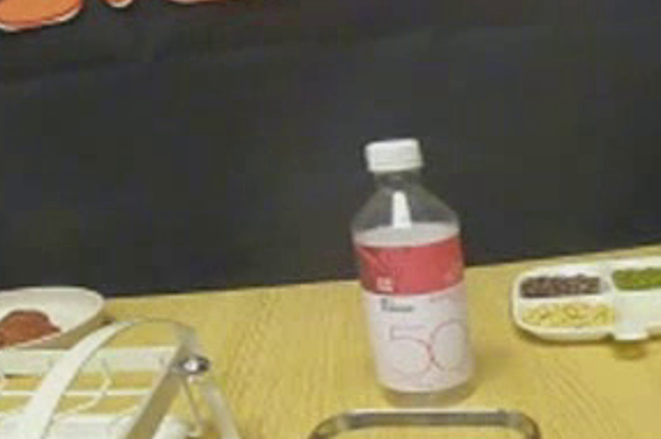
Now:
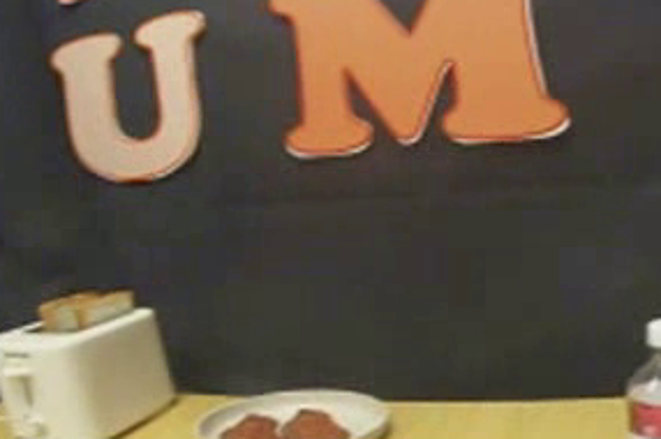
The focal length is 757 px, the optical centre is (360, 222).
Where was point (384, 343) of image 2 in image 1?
[102, 229]
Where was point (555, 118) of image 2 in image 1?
out of view
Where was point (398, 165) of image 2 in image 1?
[112, 31]
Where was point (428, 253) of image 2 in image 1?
[143, 130]
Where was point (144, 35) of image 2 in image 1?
out of view
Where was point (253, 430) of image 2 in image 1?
out of view
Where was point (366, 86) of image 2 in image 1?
out of view
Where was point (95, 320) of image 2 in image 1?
out of view
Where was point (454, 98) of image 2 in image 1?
out of view
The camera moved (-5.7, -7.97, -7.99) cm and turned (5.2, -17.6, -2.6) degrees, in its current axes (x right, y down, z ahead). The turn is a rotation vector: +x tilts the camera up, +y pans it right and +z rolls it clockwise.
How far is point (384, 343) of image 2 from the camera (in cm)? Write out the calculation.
In image 1: (102, 229)
Lens distortion: too large to triangulate
Estimated depth ≈ 86.1 cm
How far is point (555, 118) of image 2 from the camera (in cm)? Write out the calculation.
In image 1: out of view, so can't triangulate
Estimated depth ≈ 77.6 cm
